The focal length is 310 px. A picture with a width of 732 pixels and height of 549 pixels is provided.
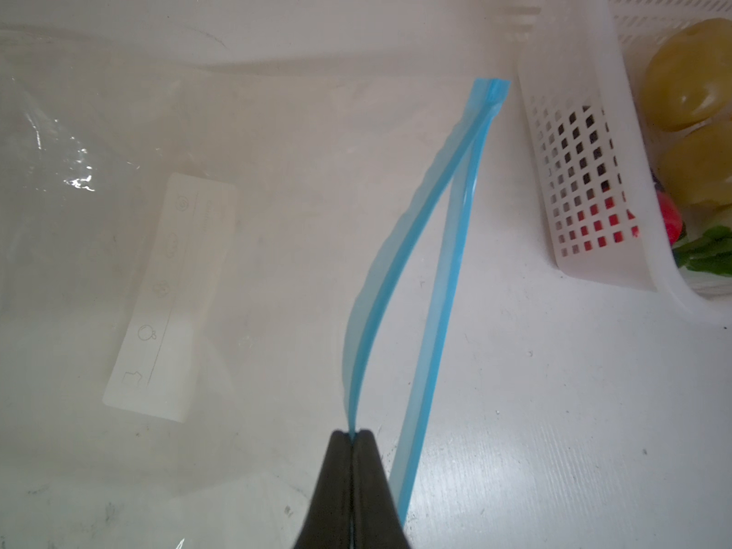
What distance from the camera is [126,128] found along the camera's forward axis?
0.696 ft

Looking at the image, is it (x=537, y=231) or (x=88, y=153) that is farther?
(x=537, y=231)

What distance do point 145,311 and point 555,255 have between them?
31.9 cm

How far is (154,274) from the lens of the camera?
204mm

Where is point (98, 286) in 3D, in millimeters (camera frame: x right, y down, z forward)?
(-179, 7, 196)

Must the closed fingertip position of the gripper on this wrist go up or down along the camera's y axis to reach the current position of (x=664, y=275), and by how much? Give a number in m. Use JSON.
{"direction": "up", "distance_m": 0.050}

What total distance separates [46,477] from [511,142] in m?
0.41

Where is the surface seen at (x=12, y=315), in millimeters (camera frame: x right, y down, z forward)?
(-225, 25, 184)

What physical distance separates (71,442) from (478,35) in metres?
0.43

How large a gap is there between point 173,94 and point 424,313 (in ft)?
0.81

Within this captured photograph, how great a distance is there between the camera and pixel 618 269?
0.671 ft

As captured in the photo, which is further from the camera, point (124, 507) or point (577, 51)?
point (577, 51)

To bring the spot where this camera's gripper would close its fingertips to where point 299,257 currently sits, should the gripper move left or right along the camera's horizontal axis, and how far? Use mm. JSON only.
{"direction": "left", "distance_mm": 45}

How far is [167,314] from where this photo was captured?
0.20 m

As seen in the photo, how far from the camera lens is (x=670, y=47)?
0.29 metres

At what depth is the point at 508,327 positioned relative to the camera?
25.9 centimetres

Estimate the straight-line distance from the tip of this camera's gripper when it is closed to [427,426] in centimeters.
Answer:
15.9

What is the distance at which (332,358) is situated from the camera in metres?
0.22

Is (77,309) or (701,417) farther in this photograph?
(701,417)

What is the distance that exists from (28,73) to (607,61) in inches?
14.68

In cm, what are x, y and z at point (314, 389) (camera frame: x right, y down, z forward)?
(-3.8, 7.7, 21.9)

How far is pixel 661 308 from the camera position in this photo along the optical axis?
29.6cm

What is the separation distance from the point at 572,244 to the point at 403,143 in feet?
0.50

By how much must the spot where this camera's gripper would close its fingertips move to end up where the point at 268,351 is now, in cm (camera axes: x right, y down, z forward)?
(-6.5, 0.0, 12.1)

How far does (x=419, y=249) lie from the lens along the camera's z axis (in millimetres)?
250
